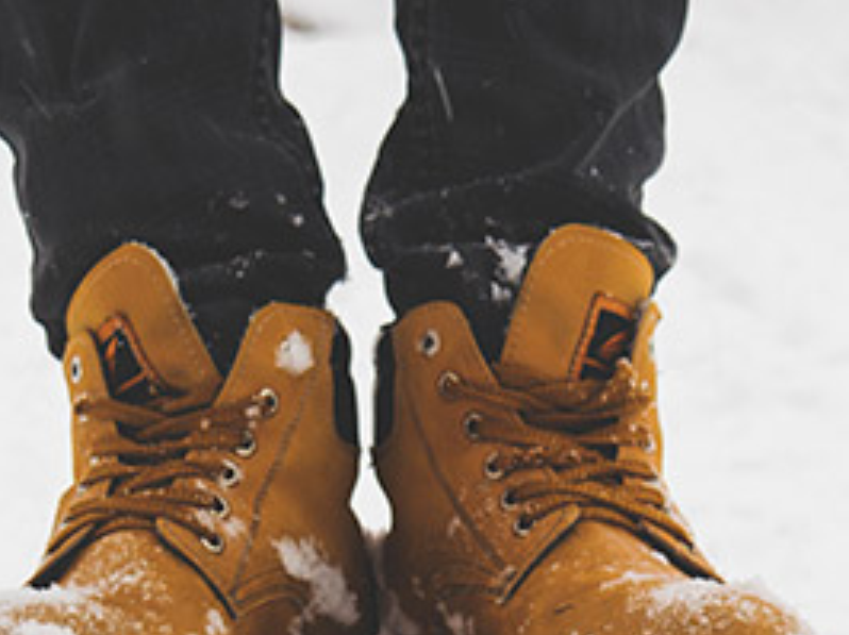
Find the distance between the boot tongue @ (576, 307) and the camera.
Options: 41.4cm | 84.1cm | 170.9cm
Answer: 84.1cm
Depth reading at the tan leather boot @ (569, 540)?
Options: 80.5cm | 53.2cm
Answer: 80.5cm
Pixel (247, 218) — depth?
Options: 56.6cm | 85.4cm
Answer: 85.4cm
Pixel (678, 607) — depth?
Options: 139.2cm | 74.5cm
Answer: 74.5cm
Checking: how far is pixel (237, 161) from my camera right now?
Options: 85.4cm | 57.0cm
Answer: 85.4cm
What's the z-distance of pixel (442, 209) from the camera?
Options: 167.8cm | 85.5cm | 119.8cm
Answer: 85.5cm
